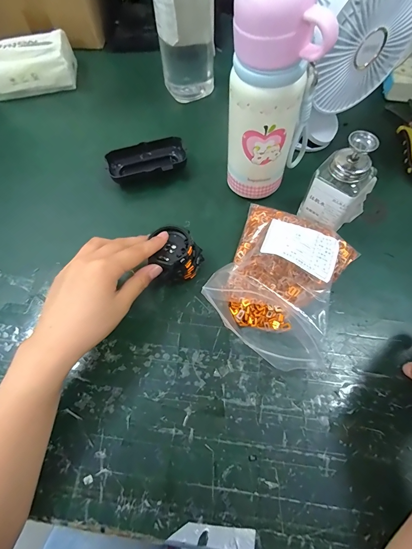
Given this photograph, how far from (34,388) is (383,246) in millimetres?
401

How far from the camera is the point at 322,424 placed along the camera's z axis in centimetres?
28.0

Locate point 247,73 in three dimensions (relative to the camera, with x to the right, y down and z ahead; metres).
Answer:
(0.036, -0.177, 0.257)

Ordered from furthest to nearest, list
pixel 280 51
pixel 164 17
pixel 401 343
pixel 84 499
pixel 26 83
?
pixel 26 83 → pixel 164 17 → pixel 401 343 → pixel 84 499 → pixel 280 51

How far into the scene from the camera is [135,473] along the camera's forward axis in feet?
0.879

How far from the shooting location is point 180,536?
24.7 centimetres

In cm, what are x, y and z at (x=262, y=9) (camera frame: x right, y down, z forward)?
(4.2, -19.8, 21.7)

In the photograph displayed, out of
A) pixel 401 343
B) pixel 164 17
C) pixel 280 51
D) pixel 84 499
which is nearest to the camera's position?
pixel 280 51

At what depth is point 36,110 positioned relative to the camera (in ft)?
1.609

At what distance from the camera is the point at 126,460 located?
27.2cm

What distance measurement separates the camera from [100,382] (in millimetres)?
302

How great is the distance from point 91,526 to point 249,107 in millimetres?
406

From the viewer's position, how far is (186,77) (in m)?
0.498

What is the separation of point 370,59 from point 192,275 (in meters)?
0.323

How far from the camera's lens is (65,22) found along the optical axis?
1.699ft

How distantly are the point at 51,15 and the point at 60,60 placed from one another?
131 millimetres

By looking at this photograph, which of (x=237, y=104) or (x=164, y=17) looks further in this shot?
(x=164, y=17)

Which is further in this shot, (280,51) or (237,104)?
(237,104)

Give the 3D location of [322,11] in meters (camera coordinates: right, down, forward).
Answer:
(0.085, -0.192, 0.212)

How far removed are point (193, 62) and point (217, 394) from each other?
0.511 metres

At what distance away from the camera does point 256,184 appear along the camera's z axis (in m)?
0.368

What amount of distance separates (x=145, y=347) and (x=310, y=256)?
203 mm
